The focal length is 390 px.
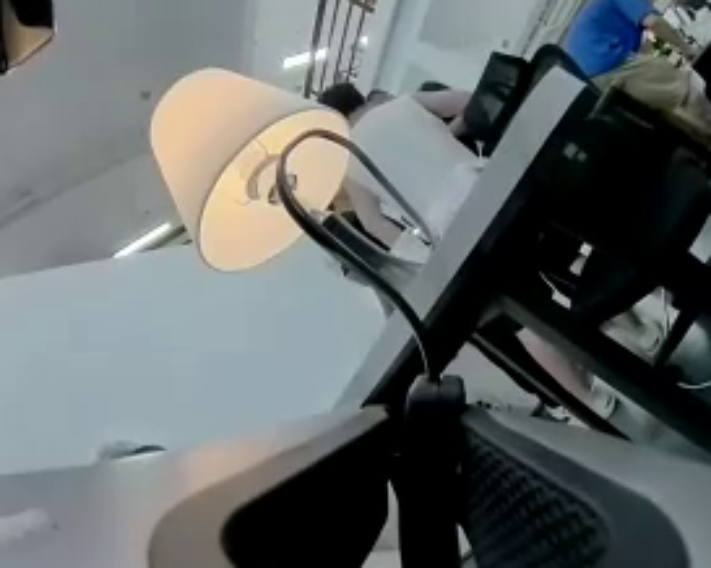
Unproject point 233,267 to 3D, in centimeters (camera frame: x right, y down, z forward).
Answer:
(-14.1, -1.8, 45.9)

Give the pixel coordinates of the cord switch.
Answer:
(423, 525)

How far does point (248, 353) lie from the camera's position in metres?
2.239

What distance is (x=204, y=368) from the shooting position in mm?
2139

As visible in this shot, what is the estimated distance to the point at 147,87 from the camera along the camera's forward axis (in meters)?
4.691

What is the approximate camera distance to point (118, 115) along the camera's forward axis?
479.4 centimetres

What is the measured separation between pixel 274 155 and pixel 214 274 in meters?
2.239

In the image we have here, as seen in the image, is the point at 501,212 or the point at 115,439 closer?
the point at 501,212

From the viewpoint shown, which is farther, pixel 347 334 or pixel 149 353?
pixel 347 334

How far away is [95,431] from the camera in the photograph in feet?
6.105

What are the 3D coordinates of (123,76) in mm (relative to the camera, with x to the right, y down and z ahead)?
(-3048, -2471, 4392)

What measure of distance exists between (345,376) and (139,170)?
5.240 metres

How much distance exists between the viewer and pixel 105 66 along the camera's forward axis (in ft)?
13.537

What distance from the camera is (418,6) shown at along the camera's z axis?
2.733 metres

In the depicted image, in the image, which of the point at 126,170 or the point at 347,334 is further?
the point at 126,170

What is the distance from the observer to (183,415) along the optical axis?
198.7 cm

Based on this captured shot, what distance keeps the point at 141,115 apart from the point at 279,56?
223.4cm

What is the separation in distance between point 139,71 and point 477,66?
421.8 cm
